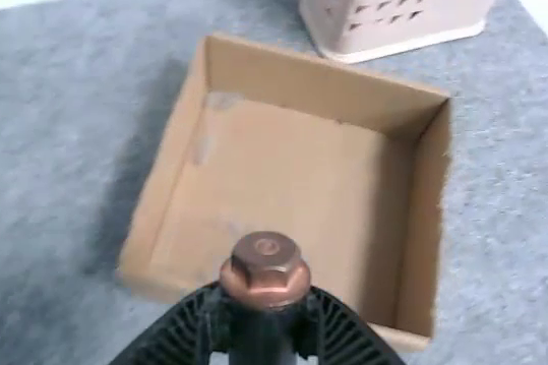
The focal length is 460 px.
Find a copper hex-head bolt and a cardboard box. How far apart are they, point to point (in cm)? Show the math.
Copper hex-head bolt: at (264, 275), depth: about 10.6 cm
Cardboard box: at (323, 153), depth: about 31.4 cm
Difference in the image plane: about 6.0 cm
Depth difference = 31.4 - 10.6 = 20.8 cm
Distance = sqrt(difference in the image plane^2 + depth difference^2) = sqrt(6.0^2 + 20.8^2) = 21.6 cm
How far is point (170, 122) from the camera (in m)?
0.254
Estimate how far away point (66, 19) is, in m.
0.336
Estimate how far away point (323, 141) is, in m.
0.318
